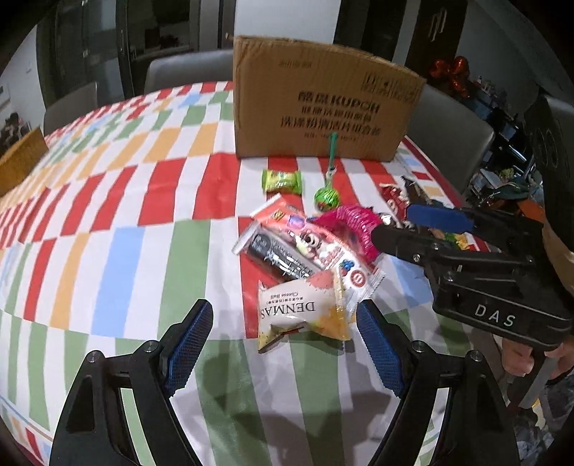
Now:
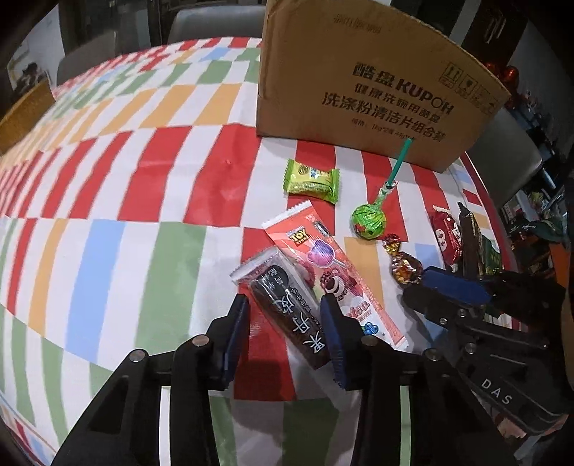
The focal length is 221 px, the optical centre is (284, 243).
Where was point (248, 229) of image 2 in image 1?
[240, 217]
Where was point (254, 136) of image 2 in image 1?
[235, 159]
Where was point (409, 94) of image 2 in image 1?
[342, 105]
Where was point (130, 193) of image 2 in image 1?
[145, 206]
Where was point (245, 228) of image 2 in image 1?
[238, 217]
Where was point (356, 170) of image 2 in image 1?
[314, 171]
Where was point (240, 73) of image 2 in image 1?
[215, 114]
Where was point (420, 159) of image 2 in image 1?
[366, 153]
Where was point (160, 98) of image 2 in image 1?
[153, 139]
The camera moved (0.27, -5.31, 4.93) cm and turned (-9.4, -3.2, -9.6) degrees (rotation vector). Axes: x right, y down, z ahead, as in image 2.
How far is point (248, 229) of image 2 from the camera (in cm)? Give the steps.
Same point in image 1: (240, 217)
Lens distortion: small
Without the rotation = (240, 217) rotated by (9.4, 3.2, 9.6) degrees = (259, 174)
Parallax in y = 174 - 229 = -55 px
Pixels from centre = 174 - 243 = -69 px
Depth = (focal length * move down - pixels from centre * move ahead) / parallax = (221 * (-5.31) - (-69) * 4.93) / (-55) = (-1173.51 - (-340.17)) / (-55) = -833.34 / (-55) = 15.2 cm
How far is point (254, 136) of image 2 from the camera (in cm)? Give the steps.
Same point in image 1: (235, 159)
Lens distortion: too large to triangulate
Depth by eye: about 18.9 cm
